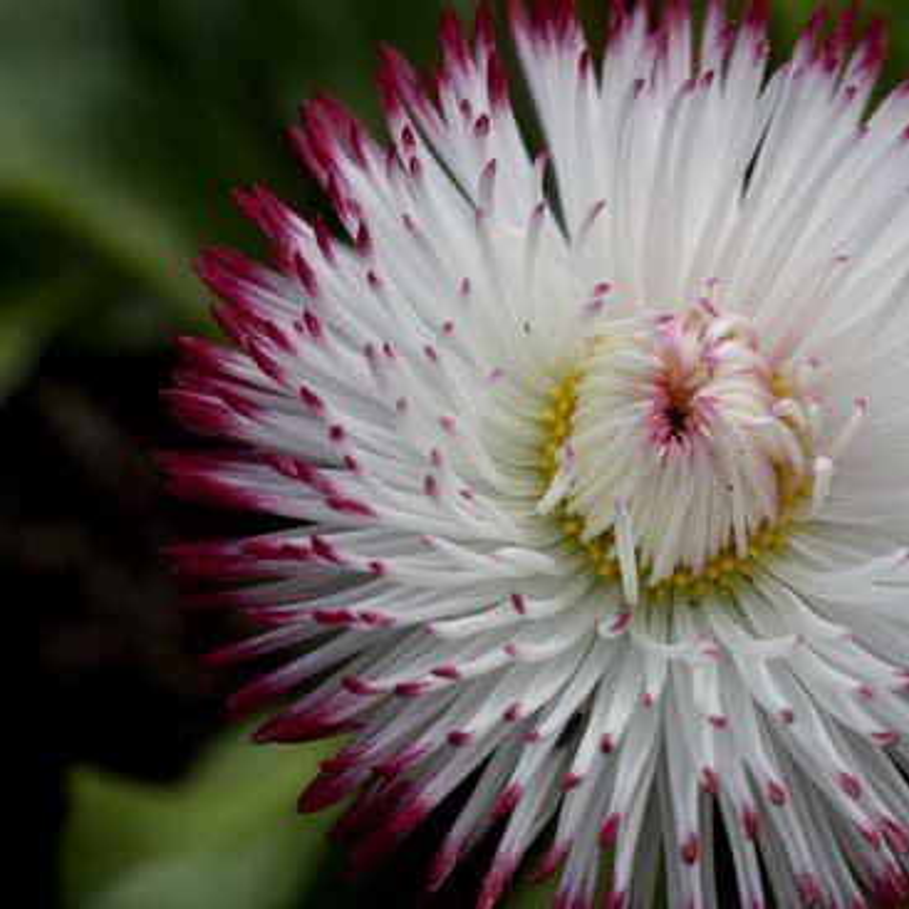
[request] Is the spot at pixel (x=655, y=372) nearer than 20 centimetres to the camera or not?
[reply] Yes.
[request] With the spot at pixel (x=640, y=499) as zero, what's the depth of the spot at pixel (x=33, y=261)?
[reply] 3.8 centimetres.
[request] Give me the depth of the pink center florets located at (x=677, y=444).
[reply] 10.4 centimetres.
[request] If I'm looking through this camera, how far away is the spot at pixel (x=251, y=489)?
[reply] 10.0 centimetres.
